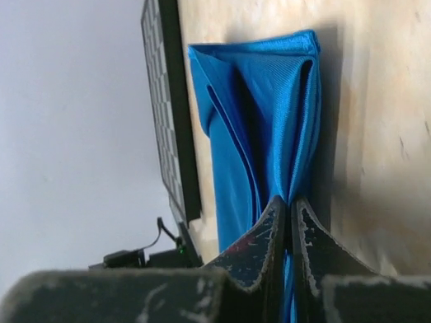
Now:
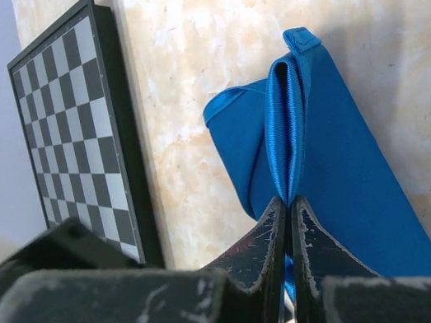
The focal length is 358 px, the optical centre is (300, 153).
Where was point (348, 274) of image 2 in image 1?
on the gripper
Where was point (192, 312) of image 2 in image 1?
on the gripper
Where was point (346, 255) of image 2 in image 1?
on the gripper
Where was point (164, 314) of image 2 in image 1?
on the gripper
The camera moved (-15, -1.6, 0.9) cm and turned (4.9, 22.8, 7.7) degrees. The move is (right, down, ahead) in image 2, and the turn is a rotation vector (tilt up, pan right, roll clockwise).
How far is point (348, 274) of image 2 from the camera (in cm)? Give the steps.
Same point in image 1: it moves with the camera, so can't triangulate
Depth ≈ 7.5 cm
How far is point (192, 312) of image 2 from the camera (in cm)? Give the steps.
Same point in image 1: it moves with the camera, so can't triangulate
Depth ≈ 3.1 cm
